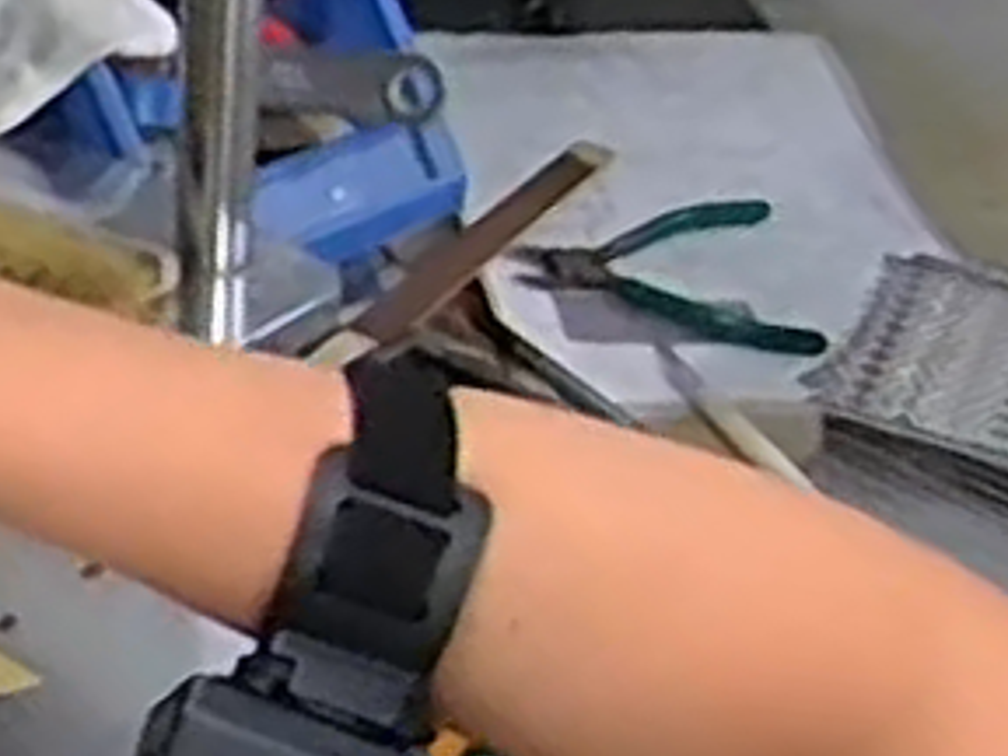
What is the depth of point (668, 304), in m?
0.87
